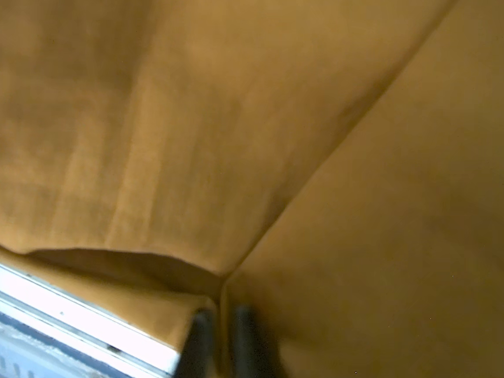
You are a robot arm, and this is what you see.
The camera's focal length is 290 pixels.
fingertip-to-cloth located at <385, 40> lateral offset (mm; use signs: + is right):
39
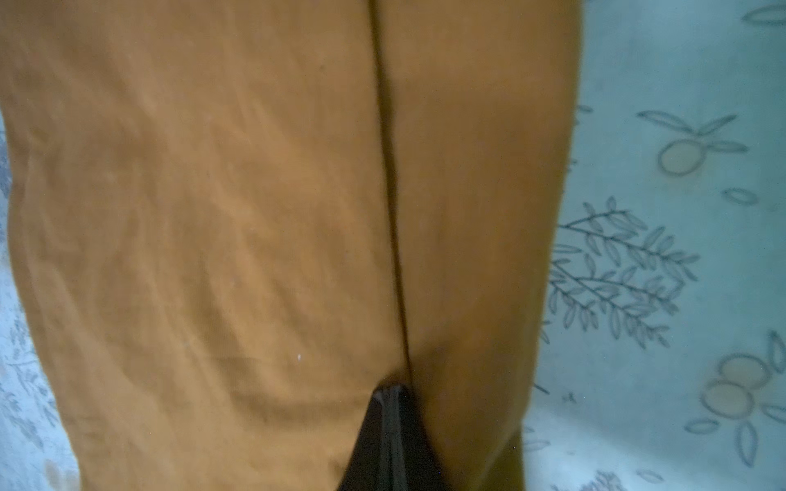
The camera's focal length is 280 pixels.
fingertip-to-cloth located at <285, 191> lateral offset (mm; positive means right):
-34
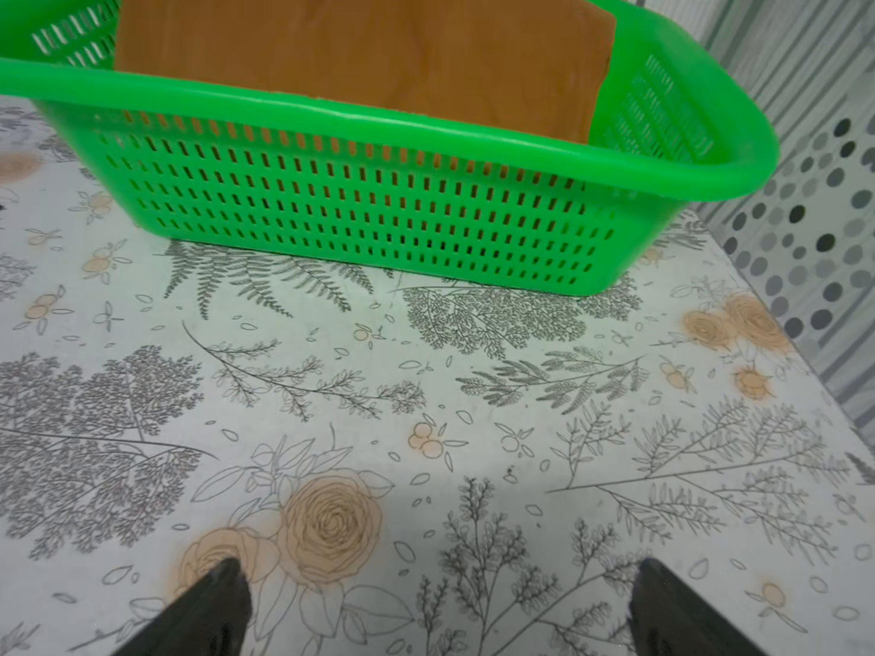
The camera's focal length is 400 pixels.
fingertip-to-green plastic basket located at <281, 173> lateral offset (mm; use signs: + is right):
-75
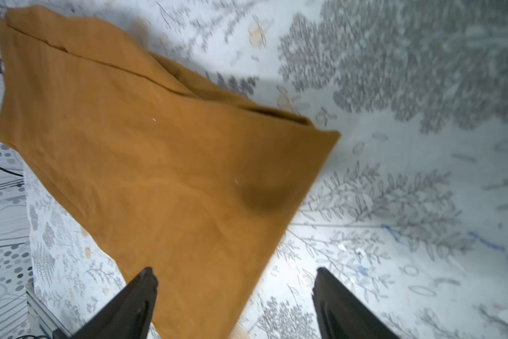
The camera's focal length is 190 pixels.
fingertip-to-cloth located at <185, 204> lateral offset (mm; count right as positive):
-46
